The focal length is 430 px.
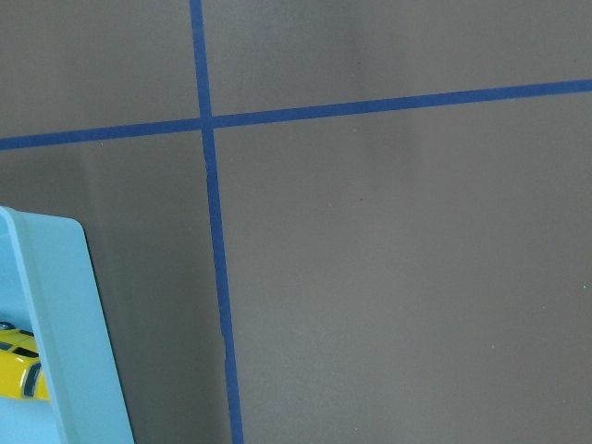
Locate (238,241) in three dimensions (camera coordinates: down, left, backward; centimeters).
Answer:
(1.8, 5.0, -36.6)

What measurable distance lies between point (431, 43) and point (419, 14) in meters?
0.03

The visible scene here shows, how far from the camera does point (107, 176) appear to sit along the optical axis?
363 millimetres

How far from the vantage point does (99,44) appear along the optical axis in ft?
1.18

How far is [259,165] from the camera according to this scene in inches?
14.31

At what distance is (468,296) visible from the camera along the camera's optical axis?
36.8 cm

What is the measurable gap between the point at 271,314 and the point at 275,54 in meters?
0.22

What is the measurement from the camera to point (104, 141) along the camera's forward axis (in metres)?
0.36

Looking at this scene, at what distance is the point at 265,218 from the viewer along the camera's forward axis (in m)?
0.36

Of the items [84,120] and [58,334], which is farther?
[84,120]

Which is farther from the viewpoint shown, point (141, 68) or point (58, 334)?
point (141, 68)

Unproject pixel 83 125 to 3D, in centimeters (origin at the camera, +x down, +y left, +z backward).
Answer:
(-8.1, 18.1, -36.2)

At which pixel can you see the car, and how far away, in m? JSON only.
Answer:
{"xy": [17, 369], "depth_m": 0.321}

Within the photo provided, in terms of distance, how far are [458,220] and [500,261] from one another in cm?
5.1

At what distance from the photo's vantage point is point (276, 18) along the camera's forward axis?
0.36 meters

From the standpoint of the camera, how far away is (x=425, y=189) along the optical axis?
14.34 inches

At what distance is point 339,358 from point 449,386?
0.10 metres
